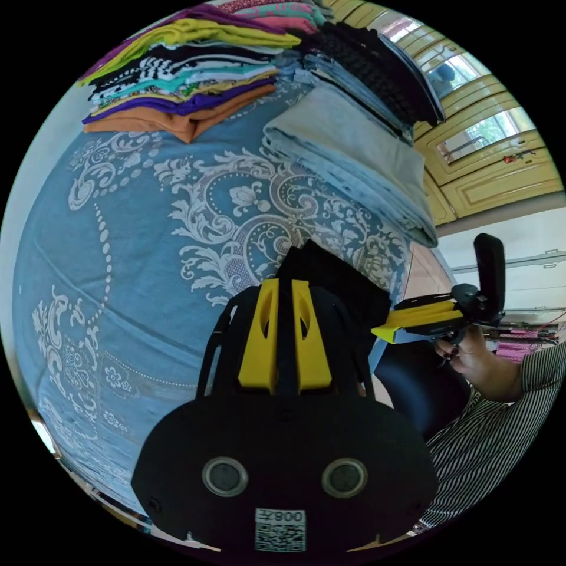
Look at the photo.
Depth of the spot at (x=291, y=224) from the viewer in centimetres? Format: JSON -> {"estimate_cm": 42.4}
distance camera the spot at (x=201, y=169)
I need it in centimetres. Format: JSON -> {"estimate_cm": 36.2}
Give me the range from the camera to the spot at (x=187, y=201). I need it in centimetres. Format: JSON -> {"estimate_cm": 35.4}
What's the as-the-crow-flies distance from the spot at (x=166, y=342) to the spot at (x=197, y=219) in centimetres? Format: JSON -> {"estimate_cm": 31.9}
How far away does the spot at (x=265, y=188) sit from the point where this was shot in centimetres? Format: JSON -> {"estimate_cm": 40.7}
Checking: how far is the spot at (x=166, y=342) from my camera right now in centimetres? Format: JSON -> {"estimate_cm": 34.0}
